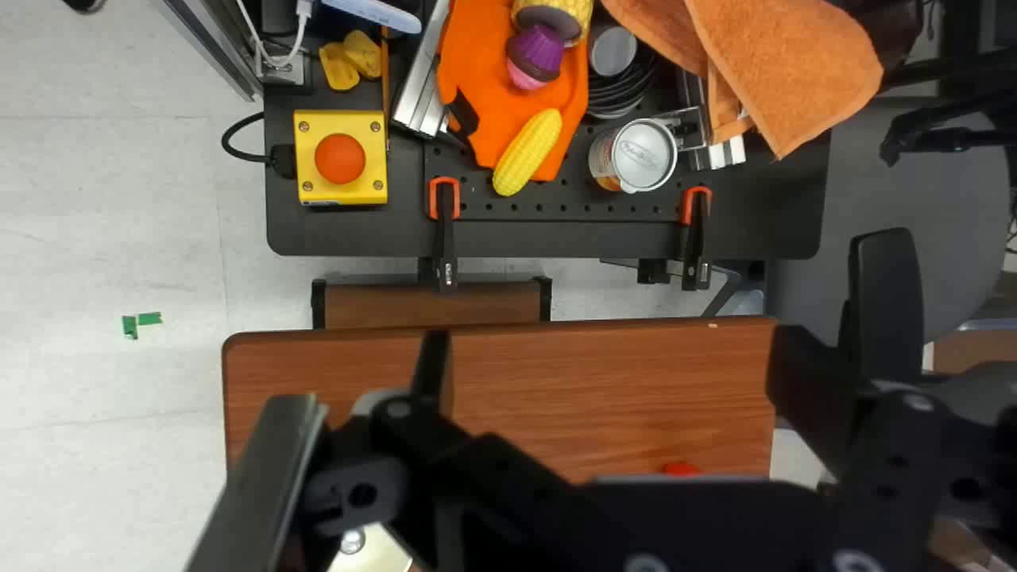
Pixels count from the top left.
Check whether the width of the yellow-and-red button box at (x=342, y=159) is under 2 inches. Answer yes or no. no
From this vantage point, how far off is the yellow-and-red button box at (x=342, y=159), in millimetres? The camera is 486 millimetres from the yellow-and-red button box at (x=342, y=159).
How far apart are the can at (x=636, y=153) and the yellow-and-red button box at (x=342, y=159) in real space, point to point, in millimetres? Roughly 262 millimetres.
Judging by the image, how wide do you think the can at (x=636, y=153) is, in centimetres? Somewhere near 8.5 centimetres.
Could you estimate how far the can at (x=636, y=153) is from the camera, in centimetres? 53.9 centimetres, roughly.
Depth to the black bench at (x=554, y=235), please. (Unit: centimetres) I'd estimate 59.8 centimetres.
